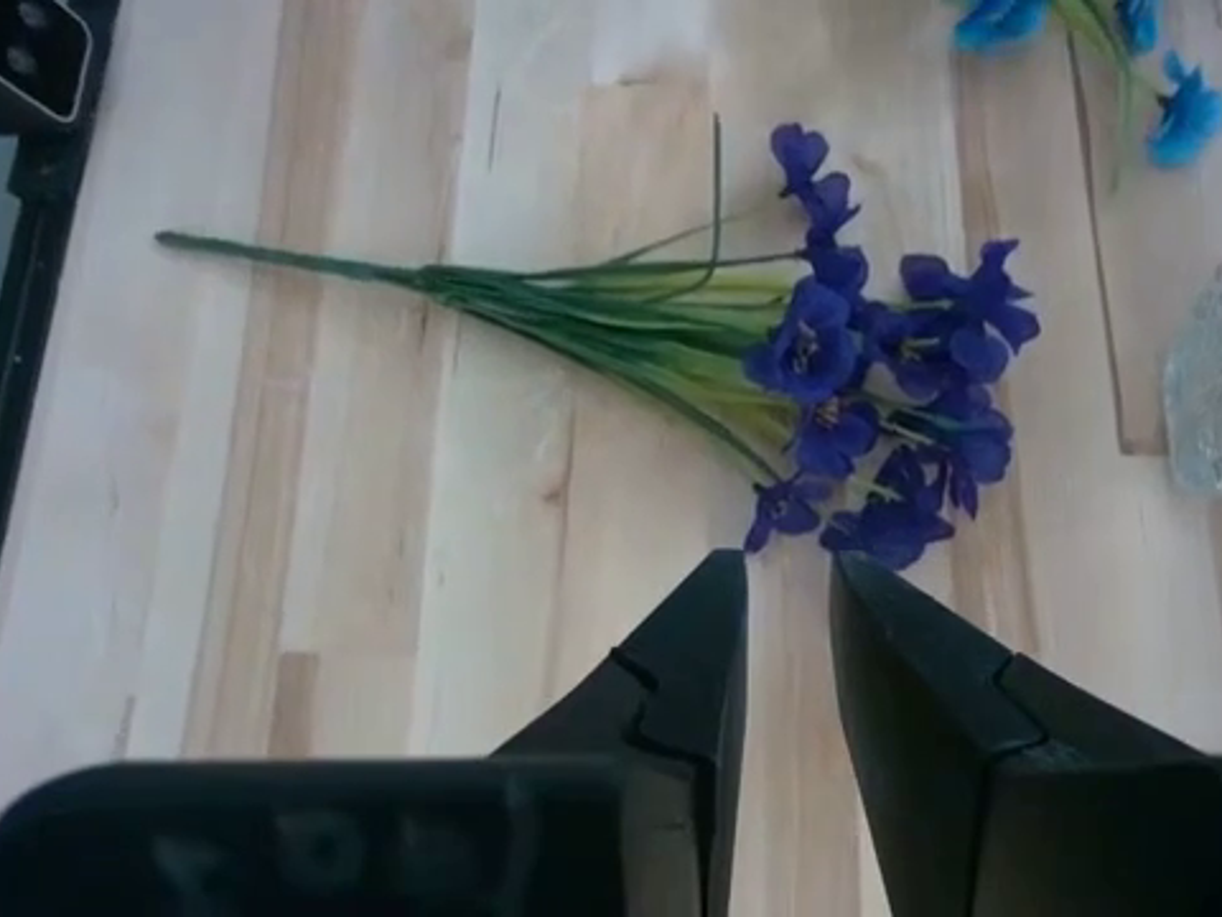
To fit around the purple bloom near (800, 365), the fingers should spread 0.9 in.
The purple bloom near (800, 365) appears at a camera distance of 8.5 in.
